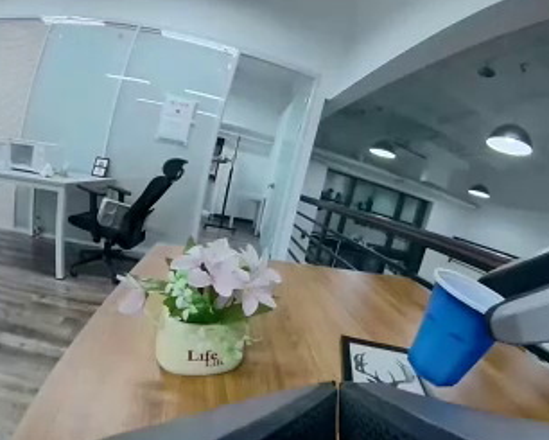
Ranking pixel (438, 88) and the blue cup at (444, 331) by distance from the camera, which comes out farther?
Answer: pixel (438, 88)
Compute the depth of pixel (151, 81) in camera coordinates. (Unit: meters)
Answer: 2.804 meters
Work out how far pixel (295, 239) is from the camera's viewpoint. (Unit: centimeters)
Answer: 359.3 centimeters
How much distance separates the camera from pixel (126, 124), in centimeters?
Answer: 281.6 centimeters
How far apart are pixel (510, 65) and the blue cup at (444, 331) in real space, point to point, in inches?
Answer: 151.2 inches
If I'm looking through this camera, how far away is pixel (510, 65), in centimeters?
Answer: 224.6 centimeters
